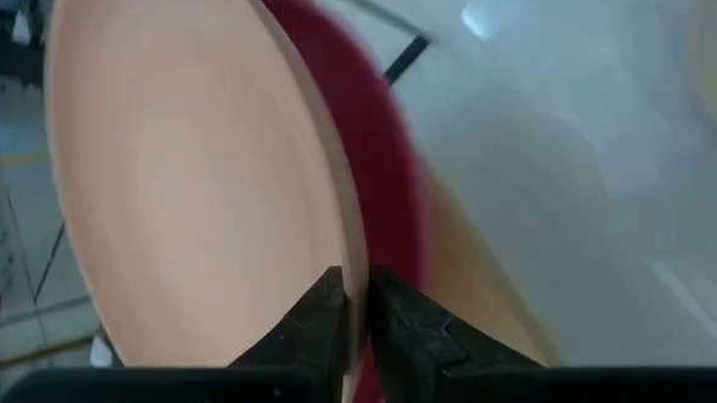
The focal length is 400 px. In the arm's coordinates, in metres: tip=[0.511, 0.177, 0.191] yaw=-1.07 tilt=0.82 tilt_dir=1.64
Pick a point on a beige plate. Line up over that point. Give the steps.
Beige plate: pixel (203, 173)
Spot straight below the gripper: (555, 243)
Offset right in the picture ≈ -0.090 m
Offset up in the picture ≈ 0.038 m
Picture right, in the arm's axes = (cos(yaw), sin(yaw)) = (cos(-1.07), sin(-1.07)) = (0.480, -0.877)
Picture up, in the arm's axes = (-sin(yaw), cos(yaw)) = (0.877, 0.480)
Move = offset right × picture right + offset up × picture up = -0.090 × (0.480, -0.877) + 0.038 × (0.877, 0.480) = (-0.010, 0.097) m
New position = tip + move = (0.511, 0.177) + (-0.010, 0.097) = (0.501, 0.274) m
Distance to move = √((-0.010)² + 0.097²) = 0.098 m
Lined up already (within 0.02 m)? 0.098 ≥ 0.02, so no
